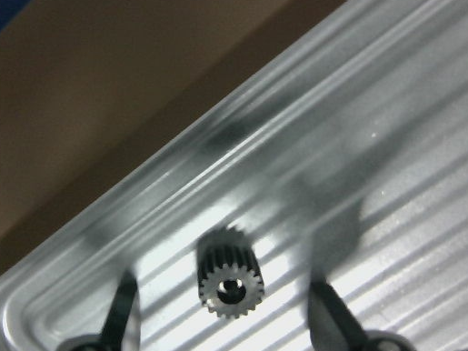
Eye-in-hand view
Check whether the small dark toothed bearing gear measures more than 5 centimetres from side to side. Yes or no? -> no
